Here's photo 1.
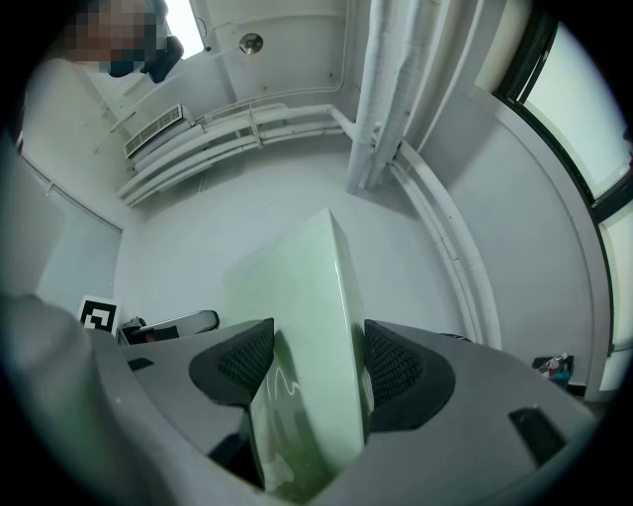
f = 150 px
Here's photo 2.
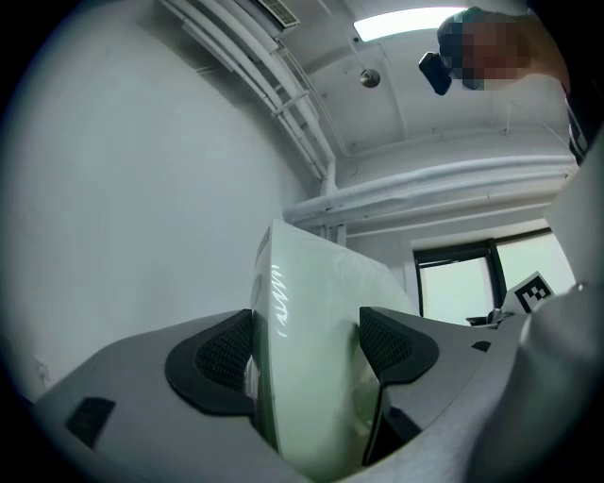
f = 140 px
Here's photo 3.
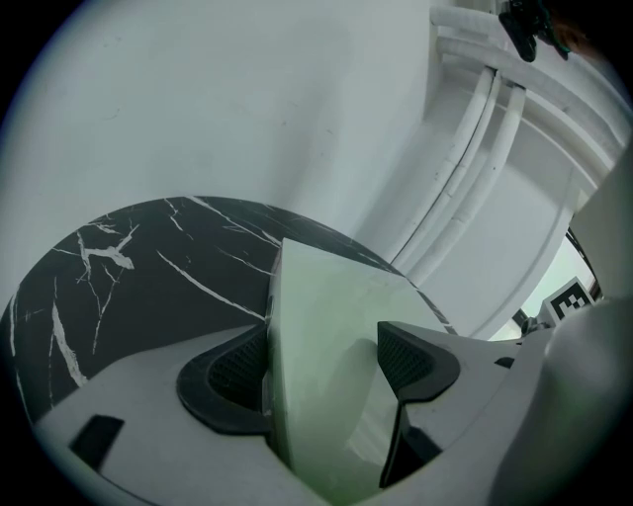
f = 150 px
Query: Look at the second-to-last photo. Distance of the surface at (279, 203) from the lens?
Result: around 1.347 m
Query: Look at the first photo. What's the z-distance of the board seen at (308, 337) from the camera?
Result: around 0.091 m
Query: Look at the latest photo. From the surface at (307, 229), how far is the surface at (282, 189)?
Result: around 0.149 m
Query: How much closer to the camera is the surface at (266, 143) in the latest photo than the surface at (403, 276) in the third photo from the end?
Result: 0.740 m
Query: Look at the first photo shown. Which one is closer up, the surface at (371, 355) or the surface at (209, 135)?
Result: the surface at (371, 355)
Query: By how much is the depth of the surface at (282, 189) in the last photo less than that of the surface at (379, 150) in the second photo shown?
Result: 1.044 m
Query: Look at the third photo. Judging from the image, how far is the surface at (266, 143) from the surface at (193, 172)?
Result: around 0.182 m
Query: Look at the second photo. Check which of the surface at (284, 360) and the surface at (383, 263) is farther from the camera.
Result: the surface at (383, 263)
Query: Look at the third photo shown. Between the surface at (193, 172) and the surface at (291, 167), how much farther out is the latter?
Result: around 0.154 m
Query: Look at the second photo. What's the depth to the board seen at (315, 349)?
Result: around 0.075 m
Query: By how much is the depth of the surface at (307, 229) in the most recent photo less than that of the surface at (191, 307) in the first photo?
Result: 0.540 m
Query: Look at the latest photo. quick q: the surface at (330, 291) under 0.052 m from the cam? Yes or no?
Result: no
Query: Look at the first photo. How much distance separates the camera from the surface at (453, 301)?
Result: around 0.962 m
